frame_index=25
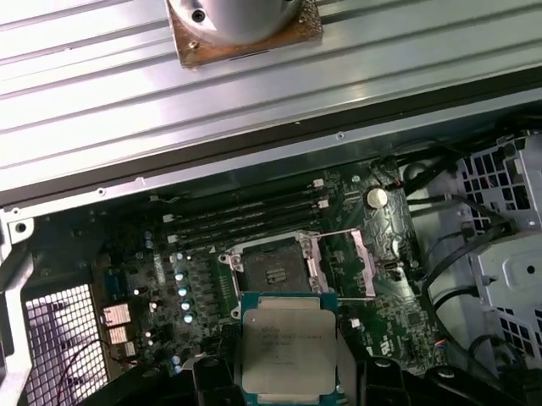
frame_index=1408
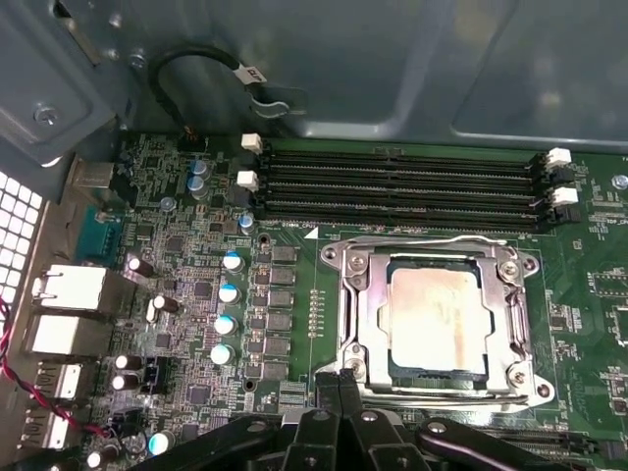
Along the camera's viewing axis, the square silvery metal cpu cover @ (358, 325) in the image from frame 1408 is 170 mm out.
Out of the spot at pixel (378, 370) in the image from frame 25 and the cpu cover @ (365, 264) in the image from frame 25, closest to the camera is the spot at pixel (378, 370) in the image from frame 25.
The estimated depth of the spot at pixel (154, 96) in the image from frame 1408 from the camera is 167 mm.
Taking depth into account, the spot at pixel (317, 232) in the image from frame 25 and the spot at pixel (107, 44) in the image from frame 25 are 309 mm apart.
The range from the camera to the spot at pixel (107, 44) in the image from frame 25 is 370 mm.
